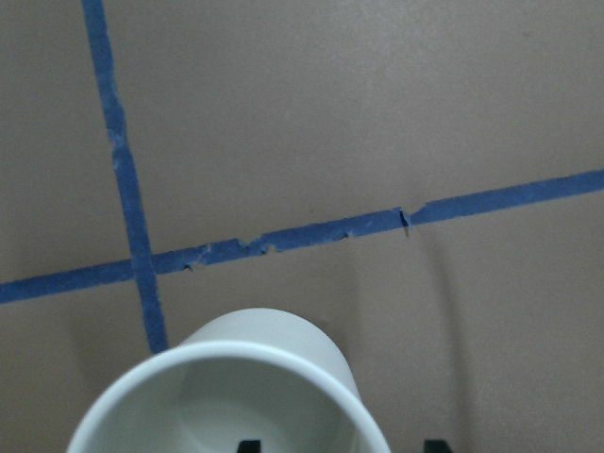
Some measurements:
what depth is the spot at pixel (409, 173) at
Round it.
21 centimeters
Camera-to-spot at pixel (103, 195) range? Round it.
21 centimeters
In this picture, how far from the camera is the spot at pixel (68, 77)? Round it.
21 centimeters
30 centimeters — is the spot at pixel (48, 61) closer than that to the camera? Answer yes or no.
yes
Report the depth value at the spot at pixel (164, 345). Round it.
20 centimeters
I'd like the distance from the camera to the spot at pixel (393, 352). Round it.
20 centimeters
